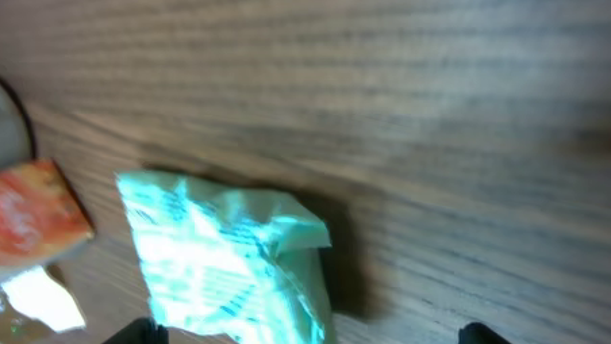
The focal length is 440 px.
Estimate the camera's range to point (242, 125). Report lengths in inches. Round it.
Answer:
7in
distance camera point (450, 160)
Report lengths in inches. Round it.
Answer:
5in
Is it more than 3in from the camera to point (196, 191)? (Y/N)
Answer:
Y
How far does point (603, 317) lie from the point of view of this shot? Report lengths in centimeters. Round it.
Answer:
13cm
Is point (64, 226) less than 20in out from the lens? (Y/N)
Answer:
Y
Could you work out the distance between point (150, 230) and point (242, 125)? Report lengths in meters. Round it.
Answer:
0.06m
